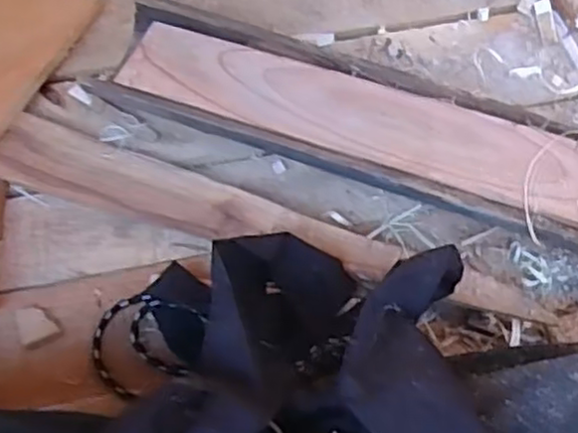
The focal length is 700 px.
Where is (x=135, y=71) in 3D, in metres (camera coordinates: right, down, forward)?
(-0.115, -0.110, 0.532)

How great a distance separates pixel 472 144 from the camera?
0.492 meters

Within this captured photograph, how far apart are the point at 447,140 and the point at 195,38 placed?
0.678 ft

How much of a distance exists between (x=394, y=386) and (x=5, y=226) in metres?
0.335

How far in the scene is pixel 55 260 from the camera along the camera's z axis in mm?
542

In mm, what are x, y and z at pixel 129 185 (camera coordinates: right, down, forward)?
(-120, -25, 544)

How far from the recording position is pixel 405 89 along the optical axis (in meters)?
0.516

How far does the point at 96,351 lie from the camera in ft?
1.691

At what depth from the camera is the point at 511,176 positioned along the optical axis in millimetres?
482

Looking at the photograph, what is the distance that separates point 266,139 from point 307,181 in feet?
0.208

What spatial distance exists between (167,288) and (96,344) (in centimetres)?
6.4

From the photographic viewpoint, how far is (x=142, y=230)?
54.5 cm

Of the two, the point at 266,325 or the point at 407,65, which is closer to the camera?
the point at 266,325

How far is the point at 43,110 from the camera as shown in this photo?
22.29 inches

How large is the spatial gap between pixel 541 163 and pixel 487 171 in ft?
0.129

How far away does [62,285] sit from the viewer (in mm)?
535

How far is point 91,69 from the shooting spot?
1.929 ft

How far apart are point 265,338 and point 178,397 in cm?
14.8

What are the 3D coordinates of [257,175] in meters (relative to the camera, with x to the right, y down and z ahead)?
(-0.025, -0.033, 0.561)
